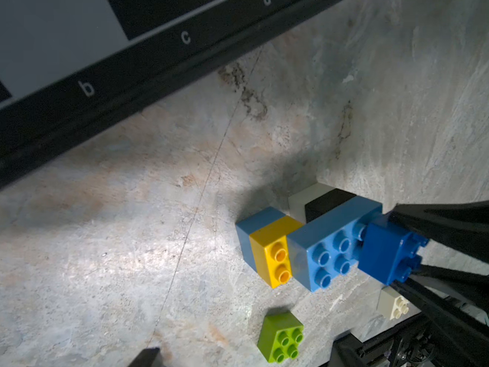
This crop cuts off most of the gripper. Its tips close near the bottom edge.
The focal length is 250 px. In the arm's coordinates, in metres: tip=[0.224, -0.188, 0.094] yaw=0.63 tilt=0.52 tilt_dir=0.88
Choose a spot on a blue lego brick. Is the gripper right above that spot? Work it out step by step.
Blue lego brick: pixel (324, 243)
Spot straight below the gripper: (181, 258)
Error right in the image ≈ 0.070 m
Error up in the image ≈ 0.016 m
Image right, in the arm's axes = (cos(yaw), sin(yaw)) = (cos(0.63), sin(0.63)) = (0.808, 0.589)
Image up, in the arm's axes = (-sin(yaw), cos(yaw)) = (-0.589, 0.808)
Move = error right · image right + error up · image up = 0.070 · (0.808, 0.589) + 0.016 · (-0.589, 0.808) = (0.047, 0.054) m
Goal = tip + move = (0.224, -0.188) + (0.047, 0.054) = (0.271, -0.134) m
Distance to move = √(0.047² + 0.054²) = 0.072 m
Lined up (within 0.02 m)? 0.072 ≥ 0.02, so no
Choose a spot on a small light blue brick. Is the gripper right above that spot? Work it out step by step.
Small light blue brick: pixel (265, 217)
Spot straight below the gripper: (181, 258)
Error right in the image ≈ 0.058 m
Error up in the image ≈ 0.020 m
Image right, in the arm's axes = (cos(yaw), sin(yaw)) = (cos(0.63), sin(0.63)) = (0.808, 0.589)
Image up, in the arm's axes = (-sin(yaw), cos(yaw)) = (-0.589, 0.808)
Move = error right · image right + error up · image up = 0.058 · (0.808, 0.589) + 0.020 · (-0.589, 0.808) = (0.035, 0.050) m
Goal = tip + move = (0.224, -0.188) + (0.035, 0.050) = (0.259, -0.138) m
Distance to move = √(0.035² + 0.050²) = 0.061 m
Lined up (within 0.02 m)? 0.061 ≥ 0.02, so no
